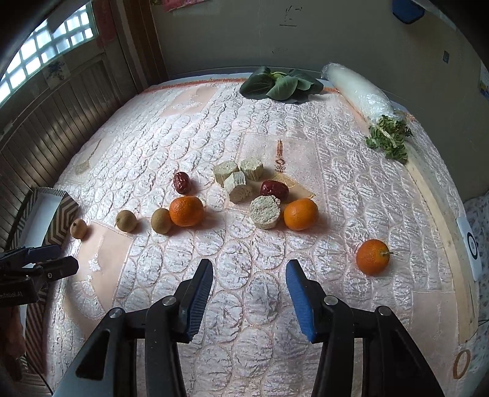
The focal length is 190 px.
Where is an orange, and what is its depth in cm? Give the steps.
Position in the image: (301, 214)
Edges: (284, 220), (318, 208)
Span in the image = √((318 − 284)² + (220 − 208)²) = 36 px
Actual span ≈ 3.0 cm
Distance from the camera = focal length × actual span ÷ span in the image = 190 × 3.0 ÷ 36 = 15.8 cm
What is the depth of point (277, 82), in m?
0.291
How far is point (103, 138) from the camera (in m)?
0.316
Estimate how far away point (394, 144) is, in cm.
19.2
